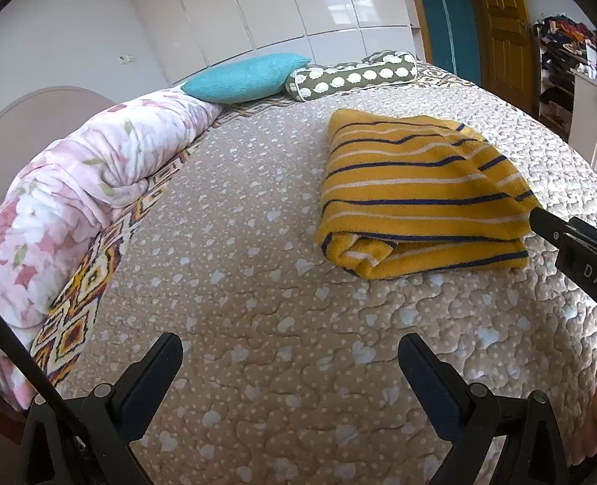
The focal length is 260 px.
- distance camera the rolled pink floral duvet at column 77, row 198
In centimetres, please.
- 37.6 centimeters
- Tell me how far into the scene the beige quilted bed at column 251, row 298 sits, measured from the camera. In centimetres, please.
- 22.0 centimeters
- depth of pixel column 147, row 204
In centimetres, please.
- 46.9 centimeters
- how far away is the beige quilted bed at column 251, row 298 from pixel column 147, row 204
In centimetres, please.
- 39.6 centimeters
